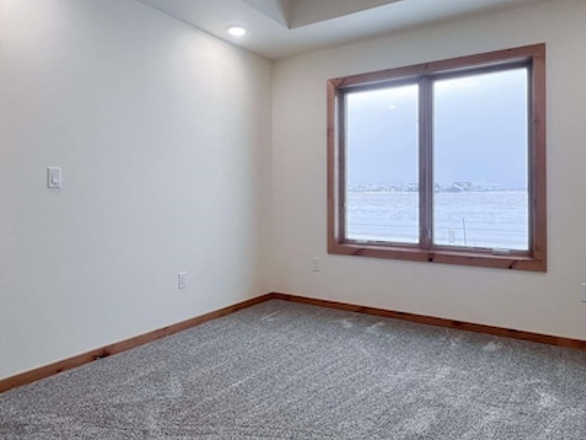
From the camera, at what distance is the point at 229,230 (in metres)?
4.02

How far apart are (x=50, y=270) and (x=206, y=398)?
1.21 metres

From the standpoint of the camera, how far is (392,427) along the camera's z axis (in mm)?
2114

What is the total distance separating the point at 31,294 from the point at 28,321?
0.51 feet

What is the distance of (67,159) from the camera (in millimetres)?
2718

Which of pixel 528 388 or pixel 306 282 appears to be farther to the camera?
pixel 306 282

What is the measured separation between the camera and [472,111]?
359 cm

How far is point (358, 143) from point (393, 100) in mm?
496

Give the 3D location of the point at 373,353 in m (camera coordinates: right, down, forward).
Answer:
(0.54, 0.89, 3.08)

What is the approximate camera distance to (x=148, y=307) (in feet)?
10.8

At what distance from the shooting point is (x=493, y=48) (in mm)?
3360

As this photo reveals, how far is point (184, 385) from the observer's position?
8.33 feet

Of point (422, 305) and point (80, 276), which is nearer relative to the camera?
point (80, 276)

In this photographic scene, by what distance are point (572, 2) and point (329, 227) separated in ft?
8.33

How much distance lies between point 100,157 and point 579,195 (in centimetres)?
327

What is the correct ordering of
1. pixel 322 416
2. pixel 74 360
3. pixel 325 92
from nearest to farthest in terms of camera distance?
1. pixel 322 416
2. pixel 74 360
3. pixel 325 92

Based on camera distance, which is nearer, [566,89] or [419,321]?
[566,89]

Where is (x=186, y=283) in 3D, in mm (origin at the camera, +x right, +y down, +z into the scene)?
(-855, 502, 3596)

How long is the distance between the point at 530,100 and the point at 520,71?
25 cm

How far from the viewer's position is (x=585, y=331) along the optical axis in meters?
3.14

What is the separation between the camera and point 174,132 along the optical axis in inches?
135

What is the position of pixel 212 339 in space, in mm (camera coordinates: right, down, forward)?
(-596, 867, 3341)

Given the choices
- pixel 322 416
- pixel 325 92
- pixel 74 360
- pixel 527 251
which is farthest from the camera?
pixel 325 92
